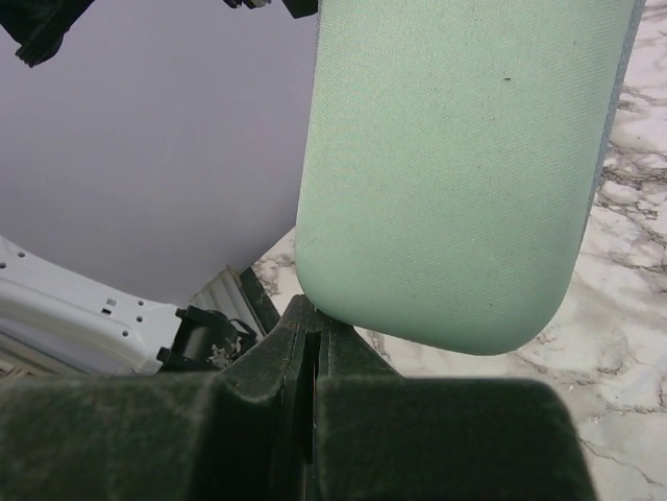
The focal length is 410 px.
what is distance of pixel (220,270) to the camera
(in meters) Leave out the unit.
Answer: 0.736
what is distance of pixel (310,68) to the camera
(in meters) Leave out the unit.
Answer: 0.648
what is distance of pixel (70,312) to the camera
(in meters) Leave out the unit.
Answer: 0.366
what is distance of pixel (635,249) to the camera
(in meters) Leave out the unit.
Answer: 0.369
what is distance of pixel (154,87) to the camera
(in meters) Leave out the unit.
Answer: 0.567
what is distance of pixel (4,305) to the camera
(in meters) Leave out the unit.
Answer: 0.353
